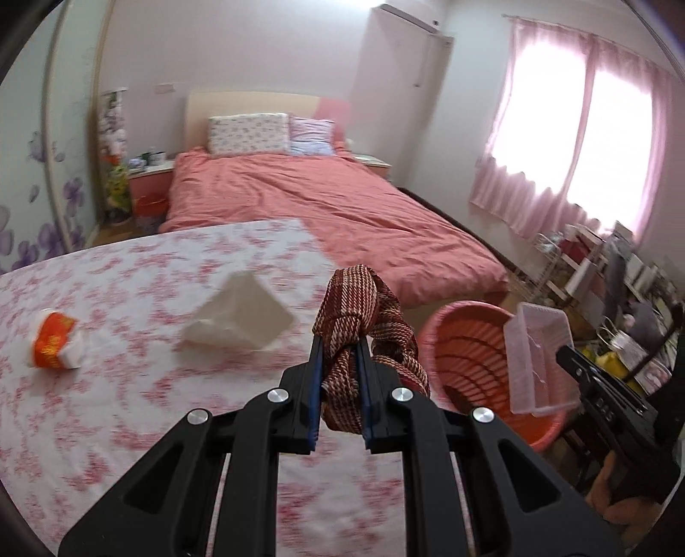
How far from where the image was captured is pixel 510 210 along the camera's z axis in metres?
2.052

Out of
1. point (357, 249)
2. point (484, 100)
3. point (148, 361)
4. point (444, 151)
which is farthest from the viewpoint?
point (444, 151)

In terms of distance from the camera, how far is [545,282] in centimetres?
160.2

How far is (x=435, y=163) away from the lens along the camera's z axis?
9.085ft

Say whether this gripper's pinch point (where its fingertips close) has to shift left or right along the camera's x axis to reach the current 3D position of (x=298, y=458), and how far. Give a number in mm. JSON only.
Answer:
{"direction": "left", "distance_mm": 36}

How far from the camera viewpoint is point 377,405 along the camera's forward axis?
0.071m

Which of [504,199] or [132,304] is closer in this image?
[132,304]

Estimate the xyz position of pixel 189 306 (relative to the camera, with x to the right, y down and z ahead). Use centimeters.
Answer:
(-19.2, 3.4, 29.4)

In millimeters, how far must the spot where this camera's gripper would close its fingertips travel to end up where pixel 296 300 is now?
220

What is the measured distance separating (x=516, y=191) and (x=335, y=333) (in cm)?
257.9

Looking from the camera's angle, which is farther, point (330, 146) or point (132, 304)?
point (330, 146)

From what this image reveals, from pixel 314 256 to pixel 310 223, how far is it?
0.692 m

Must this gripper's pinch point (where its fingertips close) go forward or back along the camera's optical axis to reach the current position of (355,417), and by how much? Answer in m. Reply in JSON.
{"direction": "back", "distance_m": 0.042}

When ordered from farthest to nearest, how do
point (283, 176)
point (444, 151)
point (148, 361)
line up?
point (444, 151) → point (283, 176) → point (148, 361)

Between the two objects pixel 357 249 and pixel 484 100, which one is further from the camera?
pixel 484 100

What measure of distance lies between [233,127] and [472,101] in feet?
7.919

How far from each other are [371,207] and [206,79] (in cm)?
182.5

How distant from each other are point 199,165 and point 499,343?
1937mm

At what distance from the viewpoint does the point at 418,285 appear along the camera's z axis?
875mm

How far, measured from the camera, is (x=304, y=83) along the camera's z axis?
1.935m

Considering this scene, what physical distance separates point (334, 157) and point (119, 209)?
196.5 centimetres

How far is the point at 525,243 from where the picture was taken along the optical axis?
2019mm

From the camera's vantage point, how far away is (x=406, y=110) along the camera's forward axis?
2567 millimetres

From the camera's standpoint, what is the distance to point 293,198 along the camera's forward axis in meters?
1.315

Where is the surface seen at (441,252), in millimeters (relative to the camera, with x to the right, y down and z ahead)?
(435, -118, 1088)

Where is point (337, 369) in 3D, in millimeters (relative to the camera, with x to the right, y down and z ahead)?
(-1, 34, 98)

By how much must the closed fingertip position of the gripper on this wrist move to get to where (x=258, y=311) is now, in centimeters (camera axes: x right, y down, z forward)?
(-8.2, -0.3, 12.5)
